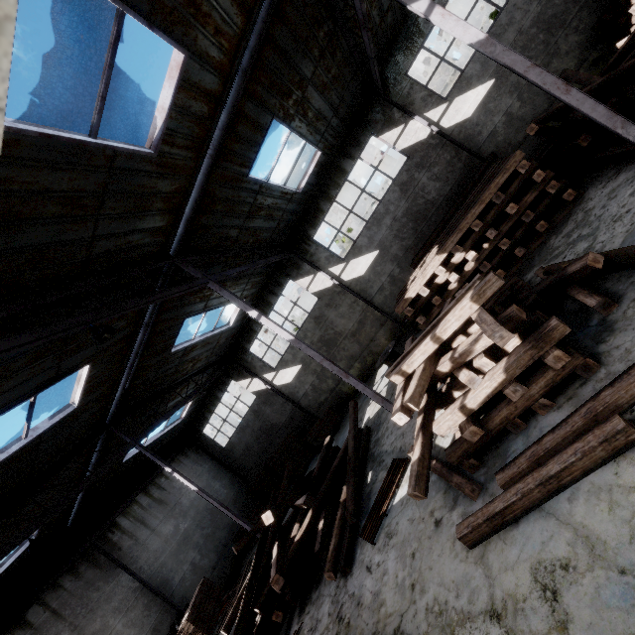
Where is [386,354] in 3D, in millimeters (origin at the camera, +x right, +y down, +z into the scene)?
(3022, 1631, 13914)

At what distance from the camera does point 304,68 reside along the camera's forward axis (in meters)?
9.57

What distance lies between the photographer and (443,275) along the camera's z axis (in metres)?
9.64

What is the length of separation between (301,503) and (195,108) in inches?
395

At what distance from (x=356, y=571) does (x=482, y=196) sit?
9.67m

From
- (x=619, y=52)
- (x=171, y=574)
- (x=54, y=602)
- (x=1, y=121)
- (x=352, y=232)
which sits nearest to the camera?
(x=1, y=121)

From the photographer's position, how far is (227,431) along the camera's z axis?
4725 cm

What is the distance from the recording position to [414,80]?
44.1ft

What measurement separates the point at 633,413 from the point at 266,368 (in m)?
17.5

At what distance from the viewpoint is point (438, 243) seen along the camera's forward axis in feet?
35.3

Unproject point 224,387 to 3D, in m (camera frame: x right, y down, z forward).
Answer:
(-6.14, 4.63, 21.00)

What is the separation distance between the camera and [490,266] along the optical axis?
8.95 metres

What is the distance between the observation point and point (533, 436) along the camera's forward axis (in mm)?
4766

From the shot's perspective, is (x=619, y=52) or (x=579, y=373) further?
(x=619, y=52)

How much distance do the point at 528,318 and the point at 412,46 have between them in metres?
13.8

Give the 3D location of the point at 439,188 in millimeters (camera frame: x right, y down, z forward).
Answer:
(5488, -5846, 14336)

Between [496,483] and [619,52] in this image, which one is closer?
[496,483]

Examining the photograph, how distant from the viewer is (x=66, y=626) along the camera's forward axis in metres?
13.5

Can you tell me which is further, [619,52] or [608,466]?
[619,52]

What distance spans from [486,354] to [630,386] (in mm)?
1779

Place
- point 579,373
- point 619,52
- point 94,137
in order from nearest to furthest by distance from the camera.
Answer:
point 579,373 < point 94,137 < point 619,52

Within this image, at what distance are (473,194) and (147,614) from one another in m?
22.8

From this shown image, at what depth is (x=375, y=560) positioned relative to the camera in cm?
648
